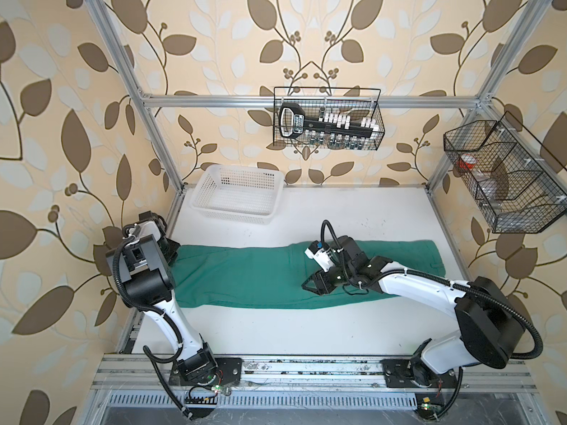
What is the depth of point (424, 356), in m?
0.636
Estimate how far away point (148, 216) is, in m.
0.822
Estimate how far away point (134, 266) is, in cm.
56.8
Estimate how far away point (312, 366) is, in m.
0.769
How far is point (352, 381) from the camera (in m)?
0.746
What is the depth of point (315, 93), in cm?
92.6
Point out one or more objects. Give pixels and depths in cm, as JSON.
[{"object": "white plastic mesh basket", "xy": [250, 195], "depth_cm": 119.2}, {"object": "black handled tool", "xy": [293, 124], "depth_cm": 87.0}]
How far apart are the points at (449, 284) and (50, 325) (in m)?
0.869
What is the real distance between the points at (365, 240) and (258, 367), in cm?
58.6
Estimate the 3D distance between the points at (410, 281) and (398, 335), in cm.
35.9
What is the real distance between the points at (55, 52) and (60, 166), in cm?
26.6
